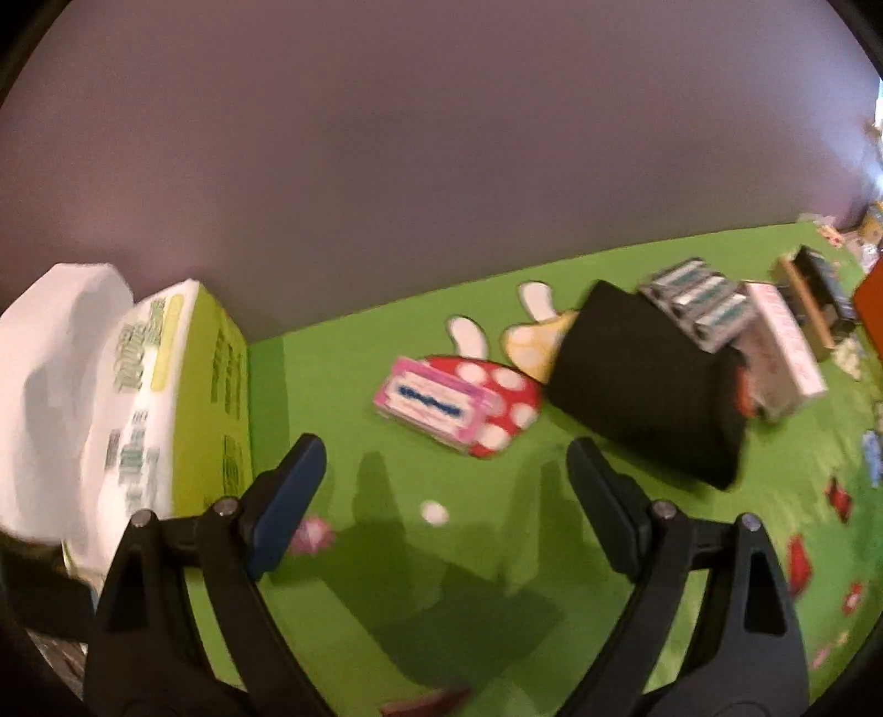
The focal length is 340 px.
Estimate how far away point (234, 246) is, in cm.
15.4
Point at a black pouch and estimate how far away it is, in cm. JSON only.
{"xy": [629, 374], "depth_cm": 12.7}
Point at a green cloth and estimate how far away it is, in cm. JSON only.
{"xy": [507, 598], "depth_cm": 11.6}
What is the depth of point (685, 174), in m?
0.182
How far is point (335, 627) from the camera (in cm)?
10.9
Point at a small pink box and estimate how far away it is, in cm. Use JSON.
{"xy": [418, 394], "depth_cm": 15.8}
